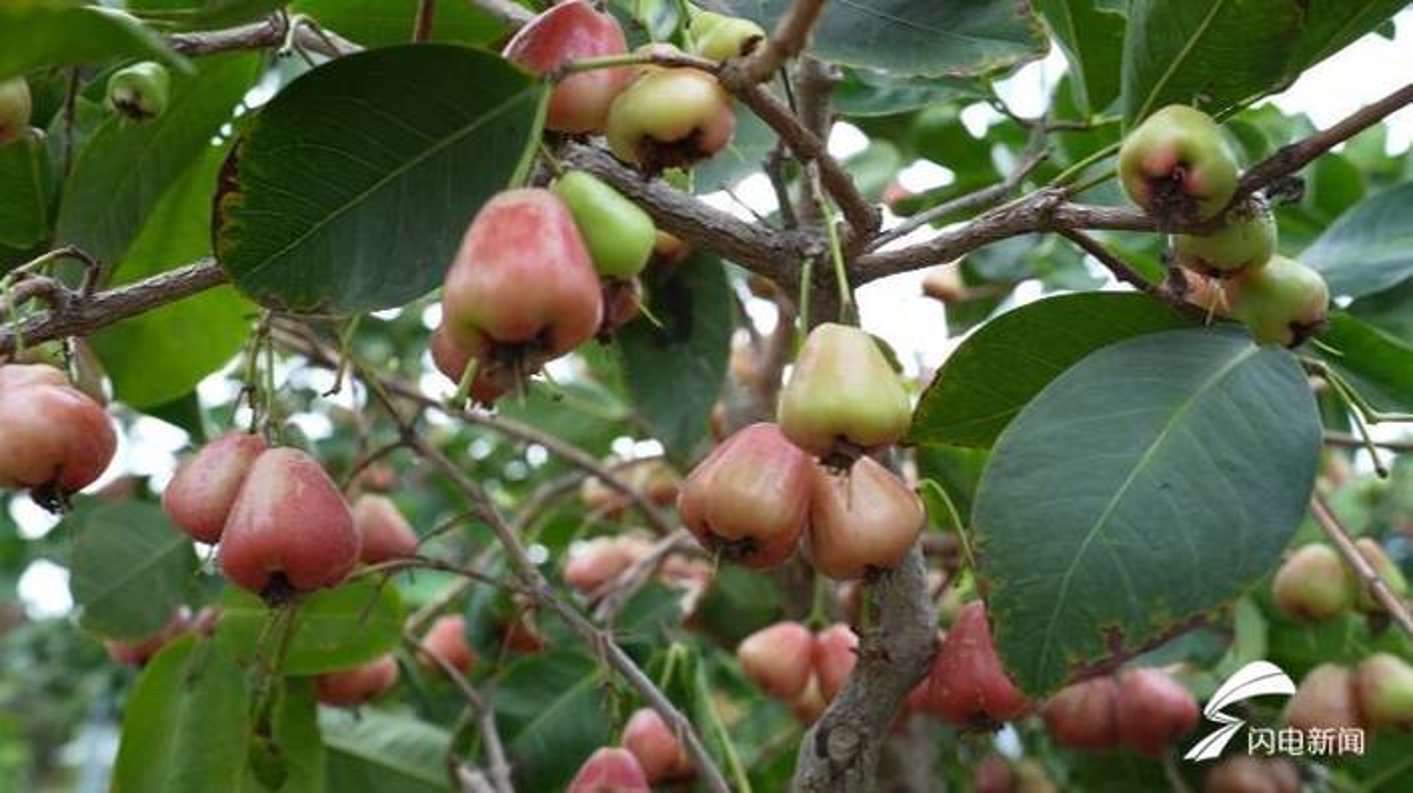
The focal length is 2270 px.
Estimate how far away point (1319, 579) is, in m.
1.10
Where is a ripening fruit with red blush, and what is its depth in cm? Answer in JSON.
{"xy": [521, 283], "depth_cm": 63.7}
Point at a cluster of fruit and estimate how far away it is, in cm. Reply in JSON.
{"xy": [1237, 239], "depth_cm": 76.2}
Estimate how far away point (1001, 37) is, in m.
0.83
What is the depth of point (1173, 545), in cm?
73.2
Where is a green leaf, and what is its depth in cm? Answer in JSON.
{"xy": [1141, 497], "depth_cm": 74.1}
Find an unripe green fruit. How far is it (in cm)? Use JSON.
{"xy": [843, 395], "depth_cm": 70.2}
